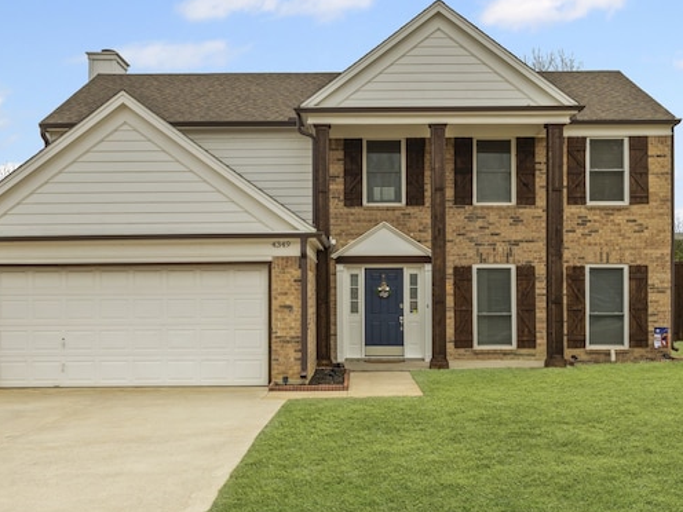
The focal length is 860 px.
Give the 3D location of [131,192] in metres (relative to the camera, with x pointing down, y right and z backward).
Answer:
(-1.18, -3.86, -15.75)

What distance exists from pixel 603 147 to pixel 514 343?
16.2 ft

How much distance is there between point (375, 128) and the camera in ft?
62.0

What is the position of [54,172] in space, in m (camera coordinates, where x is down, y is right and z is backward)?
(-1.53, -5.29, -15.74)

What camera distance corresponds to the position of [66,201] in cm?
1576

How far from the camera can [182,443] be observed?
33.0ft

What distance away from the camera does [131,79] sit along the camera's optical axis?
2263 centimetres

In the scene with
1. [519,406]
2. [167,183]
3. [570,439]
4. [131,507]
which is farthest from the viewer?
[167,183]

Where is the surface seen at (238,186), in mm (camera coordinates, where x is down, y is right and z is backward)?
(-1260, -1858, -15555)

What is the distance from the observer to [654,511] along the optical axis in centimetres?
688

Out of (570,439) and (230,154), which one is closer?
(570,439)

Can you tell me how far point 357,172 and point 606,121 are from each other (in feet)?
18.7

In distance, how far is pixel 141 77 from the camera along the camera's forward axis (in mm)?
22650

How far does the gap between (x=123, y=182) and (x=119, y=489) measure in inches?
347

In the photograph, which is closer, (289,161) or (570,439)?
(570,439)

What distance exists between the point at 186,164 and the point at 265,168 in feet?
12.8

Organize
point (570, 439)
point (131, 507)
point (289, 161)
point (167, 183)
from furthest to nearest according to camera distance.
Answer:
point (289, 161) → point (167, 183) → point (570, 439) → point (131, 507)

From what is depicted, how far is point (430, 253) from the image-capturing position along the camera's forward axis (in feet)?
62.5

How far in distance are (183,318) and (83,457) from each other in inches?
253

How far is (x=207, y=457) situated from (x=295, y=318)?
655cm

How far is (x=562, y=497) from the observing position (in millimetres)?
7293

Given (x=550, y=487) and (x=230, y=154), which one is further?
(x=230, y=154)

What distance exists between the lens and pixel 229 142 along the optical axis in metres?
19.6
